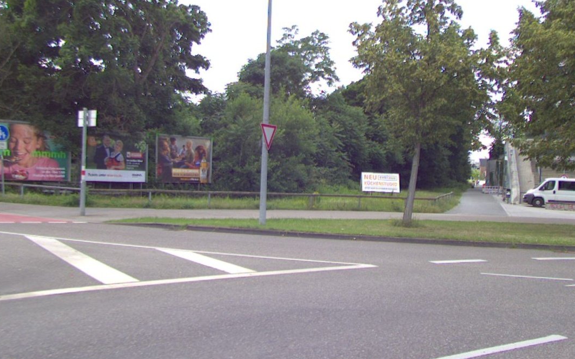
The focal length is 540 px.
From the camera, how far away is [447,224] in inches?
781

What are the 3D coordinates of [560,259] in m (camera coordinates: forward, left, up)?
(11.65, -5.89, -1.66)

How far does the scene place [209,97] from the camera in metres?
39.4

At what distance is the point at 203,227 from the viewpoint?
1528cm

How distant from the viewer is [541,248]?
1363cm

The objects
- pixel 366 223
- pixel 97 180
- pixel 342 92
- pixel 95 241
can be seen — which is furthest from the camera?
pixel 342 92

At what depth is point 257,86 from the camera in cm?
4315

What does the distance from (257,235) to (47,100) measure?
15728mm

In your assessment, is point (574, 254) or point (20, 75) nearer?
point (574, 254)

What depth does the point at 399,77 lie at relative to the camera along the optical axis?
17117 mm

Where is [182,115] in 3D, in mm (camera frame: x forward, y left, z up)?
(32930, 6478, 3738)

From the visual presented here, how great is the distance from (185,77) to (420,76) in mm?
27328

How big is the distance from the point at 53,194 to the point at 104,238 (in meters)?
15.2

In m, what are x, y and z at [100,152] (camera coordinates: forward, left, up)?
(27.63, 9.63, 1.35)

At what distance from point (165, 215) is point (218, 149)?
15.6 meters

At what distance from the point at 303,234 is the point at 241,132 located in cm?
1766

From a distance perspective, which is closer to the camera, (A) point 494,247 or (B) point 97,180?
(A) point 494,247

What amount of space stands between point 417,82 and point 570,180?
85.8 ft

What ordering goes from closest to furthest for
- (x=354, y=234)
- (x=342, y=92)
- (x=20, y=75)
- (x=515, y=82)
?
1. (x=354, y=234)
2. (x=515, y=82)
3. (x=20, y=75)
4. (x=342, y=92)

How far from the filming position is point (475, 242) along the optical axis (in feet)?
46.4

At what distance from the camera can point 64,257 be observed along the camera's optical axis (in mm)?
9202

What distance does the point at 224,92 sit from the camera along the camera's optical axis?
134 feet

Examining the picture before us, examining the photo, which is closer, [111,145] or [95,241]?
[95,241]
